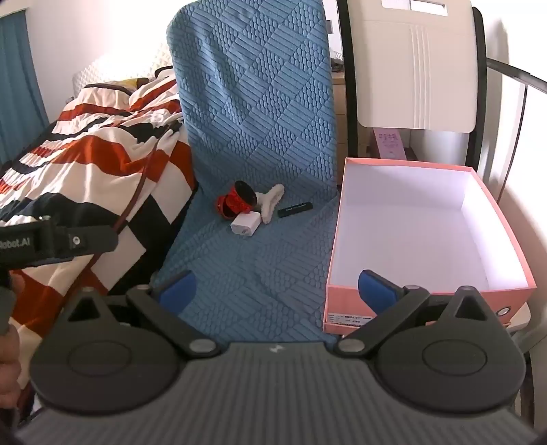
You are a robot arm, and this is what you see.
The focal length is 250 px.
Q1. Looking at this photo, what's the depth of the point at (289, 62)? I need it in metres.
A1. 0.46 metres

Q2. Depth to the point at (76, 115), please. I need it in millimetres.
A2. 1075 millimetres

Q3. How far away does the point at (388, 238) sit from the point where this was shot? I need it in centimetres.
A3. 48 centimetres

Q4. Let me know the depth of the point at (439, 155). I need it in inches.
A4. 38 inches

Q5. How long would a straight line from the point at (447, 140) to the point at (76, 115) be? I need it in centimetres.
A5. 196 centimetres

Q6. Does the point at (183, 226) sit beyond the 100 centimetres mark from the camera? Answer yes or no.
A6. no

